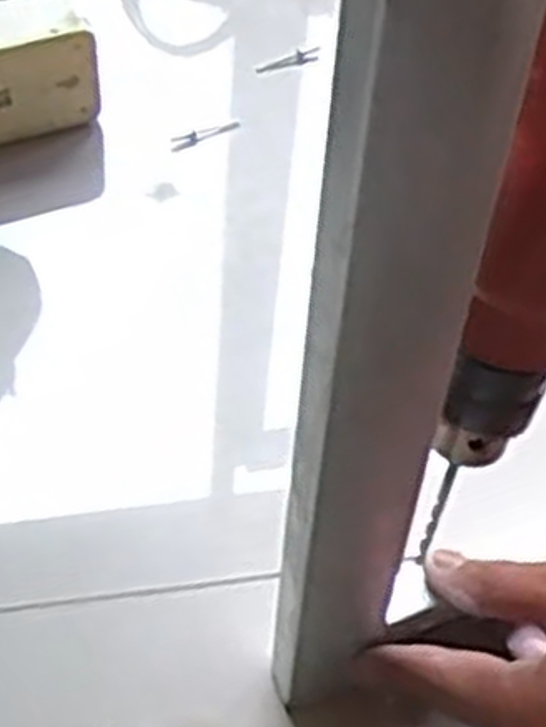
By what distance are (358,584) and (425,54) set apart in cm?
20.1

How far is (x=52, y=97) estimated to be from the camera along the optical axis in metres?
0.573

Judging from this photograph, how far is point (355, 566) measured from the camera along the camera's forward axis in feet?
1.177

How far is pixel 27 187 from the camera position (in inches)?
23.04

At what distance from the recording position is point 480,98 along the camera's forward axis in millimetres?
223

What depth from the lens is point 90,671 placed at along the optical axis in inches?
16.88

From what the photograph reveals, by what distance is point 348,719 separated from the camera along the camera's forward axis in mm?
421

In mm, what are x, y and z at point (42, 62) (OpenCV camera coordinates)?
(-108, -141, 556)

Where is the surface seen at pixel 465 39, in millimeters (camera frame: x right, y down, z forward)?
(34, -58, 209)

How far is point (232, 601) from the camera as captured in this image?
445 millimetres

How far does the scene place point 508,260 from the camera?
0.272m

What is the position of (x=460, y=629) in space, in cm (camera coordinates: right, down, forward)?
(6.6, 9.3, 42.4)

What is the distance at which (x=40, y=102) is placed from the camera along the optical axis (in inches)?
22.56
